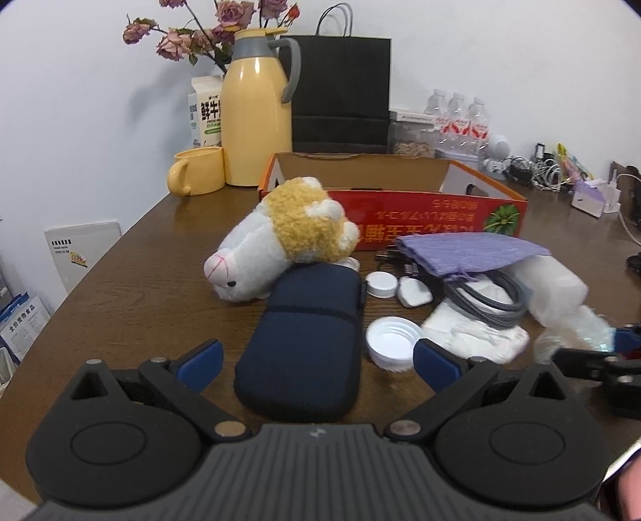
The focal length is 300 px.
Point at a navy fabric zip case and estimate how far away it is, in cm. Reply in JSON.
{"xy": [299, 366], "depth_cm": 16.5}
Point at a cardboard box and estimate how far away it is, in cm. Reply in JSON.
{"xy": [392, 196], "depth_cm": 29.1}
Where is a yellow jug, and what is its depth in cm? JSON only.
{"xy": [257, 93], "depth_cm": 45.5}
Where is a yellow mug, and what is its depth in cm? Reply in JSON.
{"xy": [196, 172], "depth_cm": 49.3}
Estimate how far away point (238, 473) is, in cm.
4.5
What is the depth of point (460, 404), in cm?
6.7
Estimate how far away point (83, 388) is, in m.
0.066
